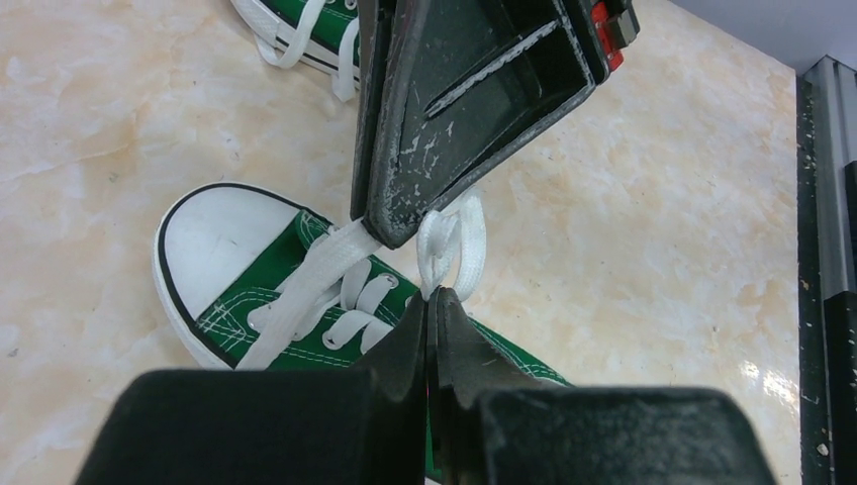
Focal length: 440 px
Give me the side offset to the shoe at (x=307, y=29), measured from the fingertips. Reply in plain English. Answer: From here, 0.087 m to the left.
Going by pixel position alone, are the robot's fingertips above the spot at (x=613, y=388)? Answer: Yes.
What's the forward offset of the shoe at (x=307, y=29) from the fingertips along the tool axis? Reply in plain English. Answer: 0.216 m ahead.
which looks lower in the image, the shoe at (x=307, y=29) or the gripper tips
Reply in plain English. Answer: The gripper tips are lower in the image.
